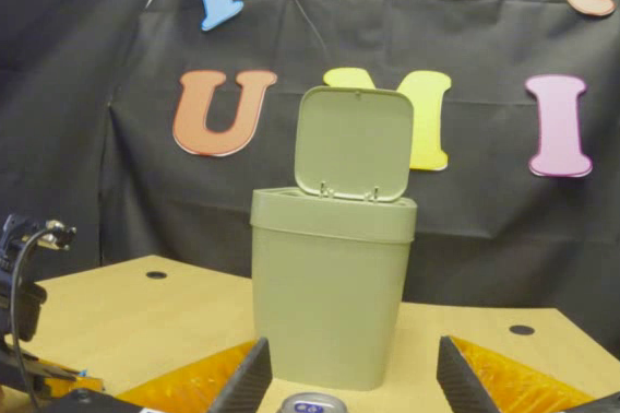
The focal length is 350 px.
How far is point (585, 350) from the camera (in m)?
0.508
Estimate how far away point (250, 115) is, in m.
0.934
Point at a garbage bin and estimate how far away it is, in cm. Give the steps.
Pixel: (332, 291)
Opposite edges: (252, 227), (410, 245)
Apparent size = √((410 − 252)² + (245 − 227)²) = 159 px
Actual size ≈ 18.9 cm
Distance from the camera = focal length × actual size / apparent size = 350 × 18.9 / 159 = 41.6 cm
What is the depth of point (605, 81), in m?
0.719
